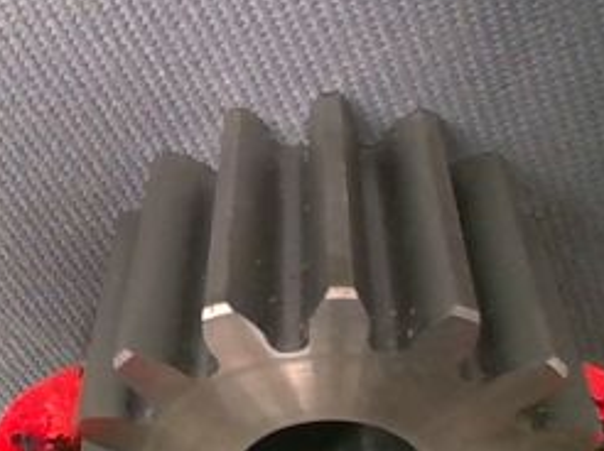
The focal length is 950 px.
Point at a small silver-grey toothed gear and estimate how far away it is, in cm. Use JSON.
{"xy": [332, 373], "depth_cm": 7.2}
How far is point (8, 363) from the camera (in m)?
0.104
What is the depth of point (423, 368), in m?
0.071
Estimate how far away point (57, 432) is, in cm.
8.4
